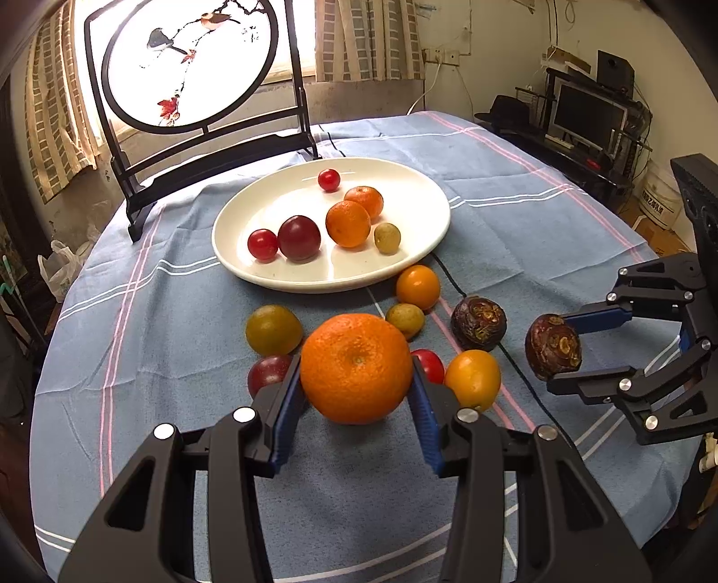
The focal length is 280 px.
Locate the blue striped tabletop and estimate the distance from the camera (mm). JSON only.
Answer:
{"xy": [179, 341], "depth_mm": 207}

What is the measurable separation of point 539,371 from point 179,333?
27.8cm

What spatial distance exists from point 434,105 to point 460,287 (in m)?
1.20

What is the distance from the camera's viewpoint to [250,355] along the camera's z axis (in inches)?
7.73

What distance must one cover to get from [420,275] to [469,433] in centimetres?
14.7

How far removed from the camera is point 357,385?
90 mm

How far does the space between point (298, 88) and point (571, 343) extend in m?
0.49

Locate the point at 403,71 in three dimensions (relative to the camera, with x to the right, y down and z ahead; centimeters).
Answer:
(18.3, -84.6, 78.1)

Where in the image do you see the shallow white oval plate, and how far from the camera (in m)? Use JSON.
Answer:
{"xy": [415, 217], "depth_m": 0.291}

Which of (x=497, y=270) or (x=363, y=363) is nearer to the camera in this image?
(x=363, y=363)

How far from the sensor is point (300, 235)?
0.779ft

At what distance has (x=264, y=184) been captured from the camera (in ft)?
1.10

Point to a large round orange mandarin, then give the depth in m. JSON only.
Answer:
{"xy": [357, 368], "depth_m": 0.093}

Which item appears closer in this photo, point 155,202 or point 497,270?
point 497,270

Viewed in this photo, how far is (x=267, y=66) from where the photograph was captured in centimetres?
31.9

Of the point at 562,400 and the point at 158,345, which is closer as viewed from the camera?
the point at 562,400

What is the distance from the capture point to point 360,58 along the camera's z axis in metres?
0.69

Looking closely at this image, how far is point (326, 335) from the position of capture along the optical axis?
101 mm

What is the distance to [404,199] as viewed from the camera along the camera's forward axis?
1.040 feet

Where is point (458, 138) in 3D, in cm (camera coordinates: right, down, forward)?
(22.7, -34.3, 50.5)
